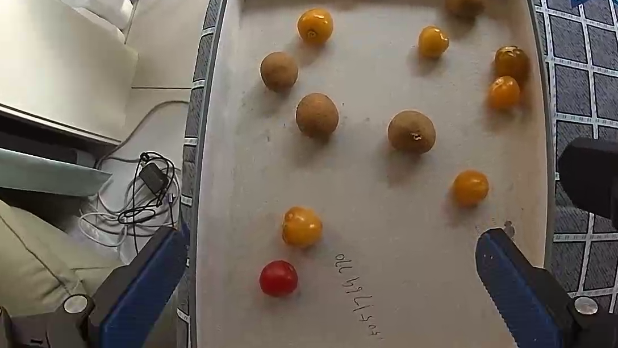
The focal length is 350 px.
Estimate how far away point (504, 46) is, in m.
0.213
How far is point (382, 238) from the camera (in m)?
0.207
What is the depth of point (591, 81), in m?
0.215
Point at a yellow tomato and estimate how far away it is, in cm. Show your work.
Pixel: (315, 24)
Edge pixels: (297, 26), (333, 26)
Span in the image = 333 - 297 = 36 px
True span ≈ 2.3 cm
Distance = focal length · true span / span in the image = 350 · 2.3 / 36 = 22.4 cm
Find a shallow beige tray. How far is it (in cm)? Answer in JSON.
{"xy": [394, 255], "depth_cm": 20.4}
